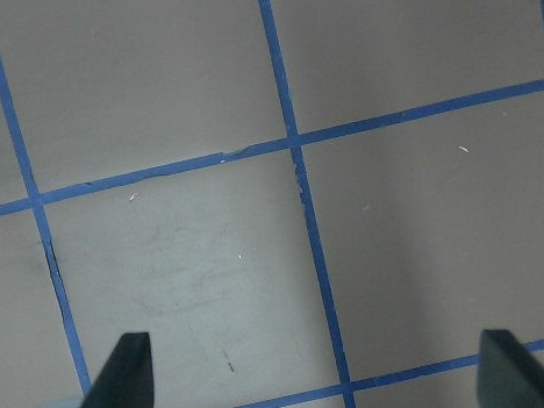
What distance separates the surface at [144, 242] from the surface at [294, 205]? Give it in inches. Approx. 5.6 inches
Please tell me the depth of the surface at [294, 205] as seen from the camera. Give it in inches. Approx. 19.5 inches
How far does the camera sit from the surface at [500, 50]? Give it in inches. Approx. 18.8 inches
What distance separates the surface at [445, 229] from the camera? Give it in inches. Approx. 19.6 inches
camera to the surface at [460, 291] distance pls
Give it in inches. Approx. 19.9 inches
